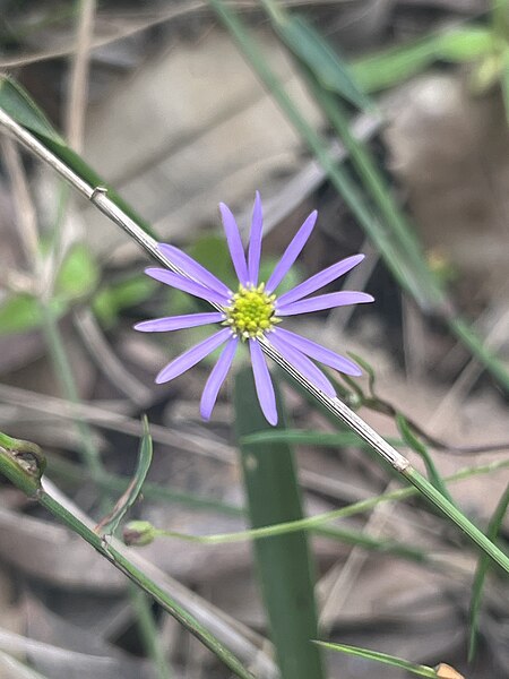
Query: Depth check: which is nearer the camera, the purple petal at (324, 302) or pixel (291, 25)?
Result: the purple petal at (324, 302)
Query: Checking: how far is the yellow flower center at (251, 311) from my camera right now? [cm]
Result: 12.7 centimetres
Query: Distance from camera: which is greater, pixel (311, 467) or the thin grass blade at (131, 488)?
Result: pixel (311, 467)
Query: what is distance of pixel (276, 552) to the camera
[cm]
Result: 14.5 centimetres
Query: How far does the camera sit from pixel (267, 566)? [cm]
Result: 14.5 centimetres
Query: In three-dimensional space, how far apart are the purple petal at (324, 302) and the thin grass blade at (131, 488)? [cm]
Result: 2.4 centimetres
